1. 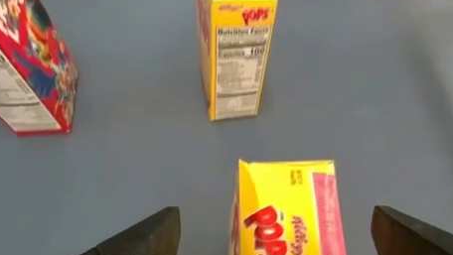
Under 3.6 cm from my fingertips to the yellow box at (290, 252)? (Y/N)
Y
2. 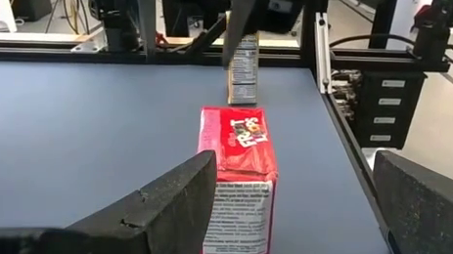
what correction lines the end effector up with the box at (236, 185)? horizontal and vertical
2.6 cm to the left and 3.2 cm down, then it's aligned.
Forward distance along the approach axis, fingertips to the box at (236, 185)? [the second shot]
Estimated 3.6 cm.
